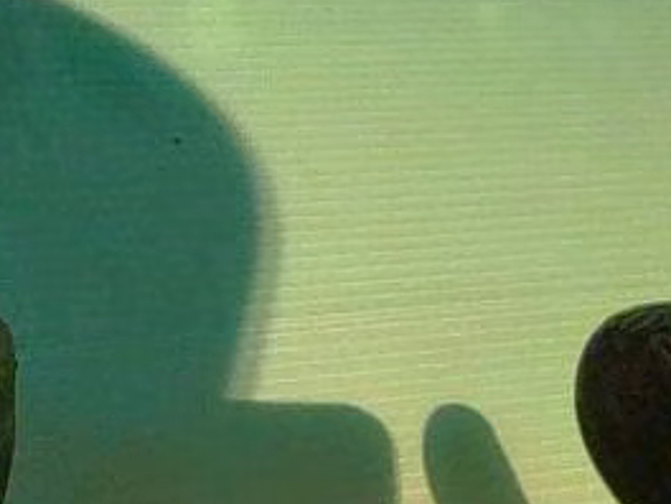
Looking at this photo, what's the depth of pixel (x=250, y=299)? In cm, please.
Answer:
18.5
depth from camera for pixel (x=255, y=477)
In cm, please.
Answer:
16.8
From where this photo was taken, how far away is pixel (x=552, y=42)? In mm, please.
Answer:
235
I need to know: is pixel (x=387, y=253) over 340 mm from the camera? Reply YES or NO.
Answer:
NO
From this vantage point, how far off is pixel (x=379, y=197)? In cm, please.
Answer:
20.3
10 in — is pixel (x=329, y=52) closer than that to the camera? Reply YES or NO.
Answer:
YES
